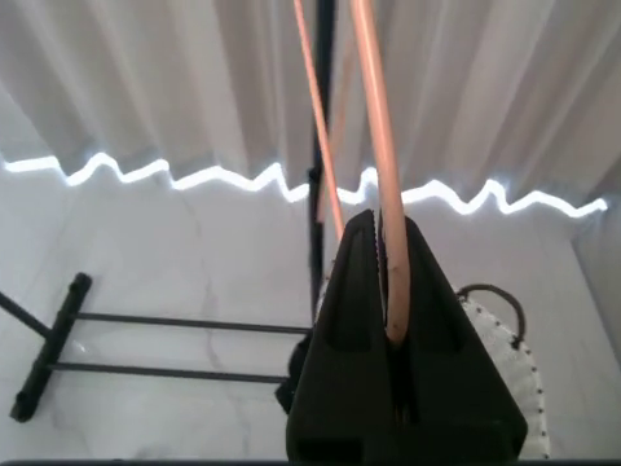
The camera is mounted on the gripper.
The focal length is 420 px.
Comparing pixel <571, 432> with pixel <454, 199>, the object at greater depth is pixel <454, 199>.
The camera sees pixel <247, 368> at a depth of 1.17 meters.
Relative to the camera, pixel <3, 183> sits at a depth of 1.47 meters.
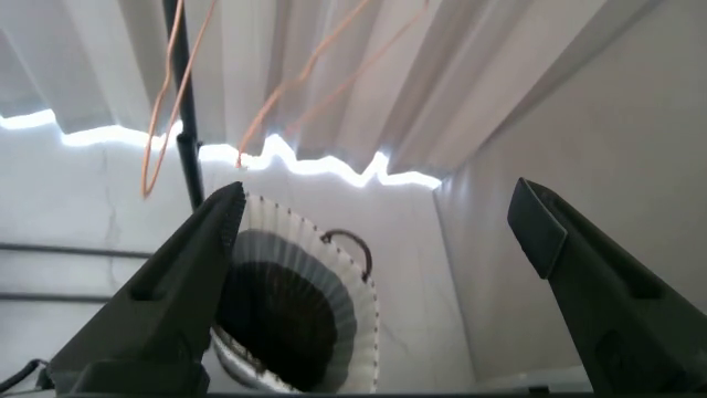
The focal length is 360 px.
Comparing pixel <276, 123> with pixel <557, 98>, the object at greater depth is pixel <276, 123>.
The camera sees pixel <19, 202> at a depth of 1.11 meters.
Relative to the camera, pixel <516, 17> sits at a depth of 0.94 meters.
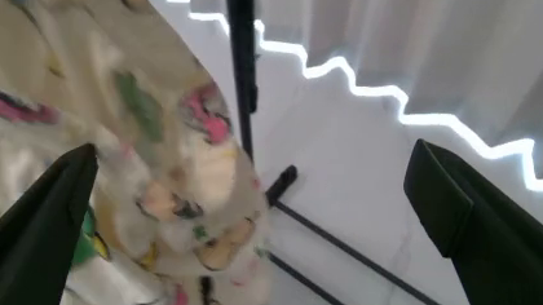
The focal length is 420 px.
The camera sees pixel <274, 101> at a depth of 1.45 meters.
Relative to the camera, pixel <467, 101> sits at a depth of 1.27 meters.
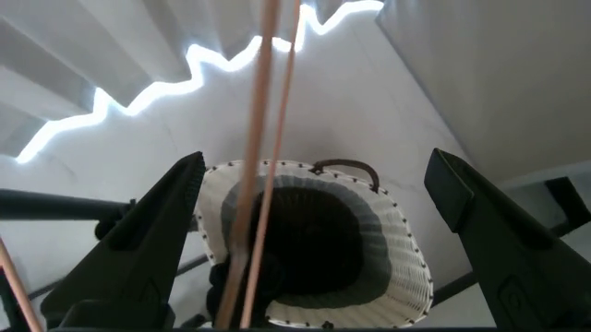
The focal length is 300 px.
The camera sees pixel <350, 294> at a depth of 0.74 meters.
Relative to the camera, pixel <383, 61> sits at a depth of 1.15 meters.
